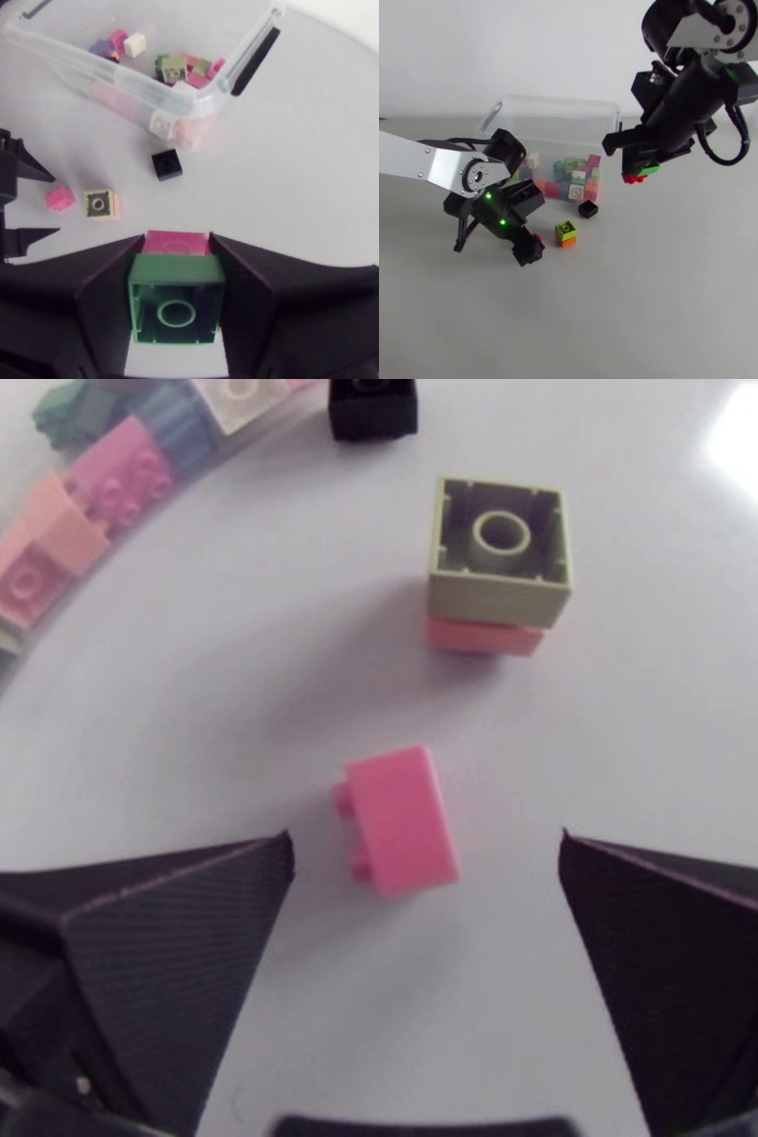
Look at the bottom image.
**Work out whether the small pink brick at [400, 817] or the black brick at [375, 405] is the more distant one.**
The black brick is the more distant one.

